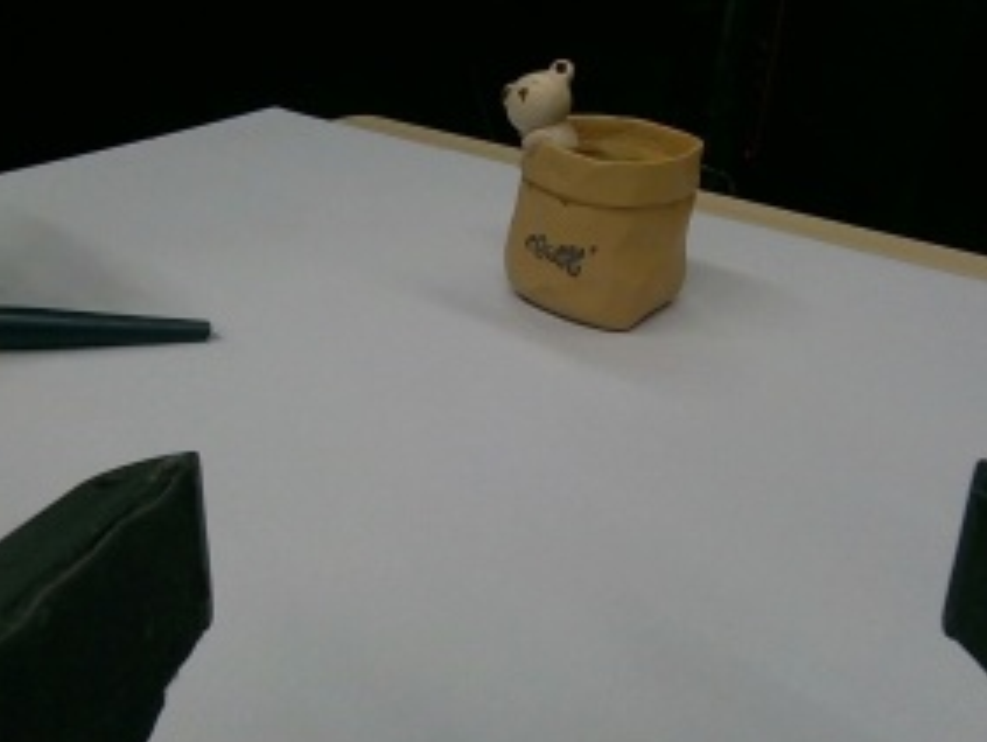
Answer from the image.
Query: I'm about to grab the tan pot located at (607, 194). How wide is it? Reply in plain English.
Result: The tan pot located at (607, 194) measures 76 mm across.
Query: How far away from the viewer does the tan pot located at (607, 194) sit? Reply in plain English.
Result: The range from the camera to the tan pot located at (607, 194) is 312 mm.
